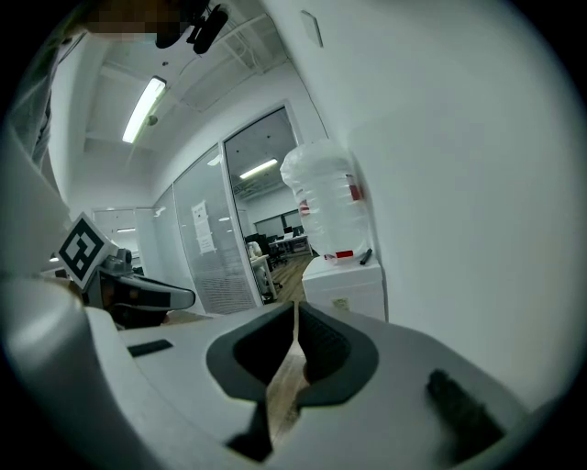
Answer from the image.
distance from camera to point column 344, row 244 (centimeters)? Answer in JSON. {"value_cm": 46.1}
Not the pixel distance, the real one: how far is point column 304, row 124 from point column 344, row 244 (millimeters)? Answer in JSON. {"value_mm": 1214}
